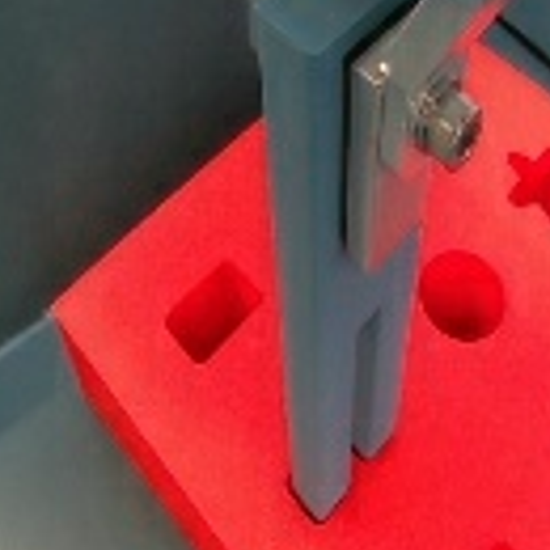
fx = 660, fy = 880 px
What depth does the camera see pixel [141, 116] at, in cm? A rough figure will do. 33 centimetres.
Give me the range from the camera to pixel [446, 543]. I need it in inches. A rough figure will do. 9 inches.
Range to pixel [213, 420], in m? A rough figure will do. 0.24 metres.
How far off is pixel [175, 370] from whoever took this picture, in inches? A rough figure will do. 10 inches.
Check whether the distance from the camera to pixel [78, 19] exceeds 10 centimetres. Yep.
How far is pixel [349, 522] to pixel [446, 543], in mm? 33 millimetres.
